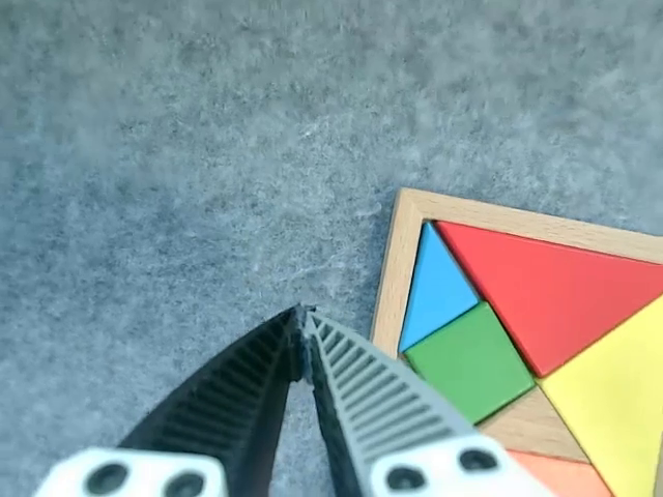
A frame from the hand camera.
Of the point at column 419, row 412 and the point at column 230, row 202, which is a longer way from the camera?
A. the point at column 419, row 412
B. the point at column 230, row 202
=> B. the point at column 230, row 202
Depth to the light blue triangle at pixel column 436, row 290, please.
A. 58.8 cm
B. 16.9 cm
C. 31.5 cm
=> B. 16.9 cm
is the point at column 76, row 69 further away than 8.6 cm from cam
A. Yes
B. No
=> A. Yes
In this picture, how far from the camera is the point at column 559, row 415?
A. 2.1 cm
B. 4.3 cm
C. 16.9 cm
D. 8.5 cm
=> C. 16.9 cm
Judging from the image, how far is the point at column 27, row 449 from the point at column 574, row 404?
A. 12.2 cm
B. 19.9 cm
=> B. 19.9 cm
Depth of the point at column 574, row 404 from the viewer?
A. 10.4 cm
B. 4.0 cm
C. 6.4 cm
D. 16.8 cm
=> D. 16.8 cm
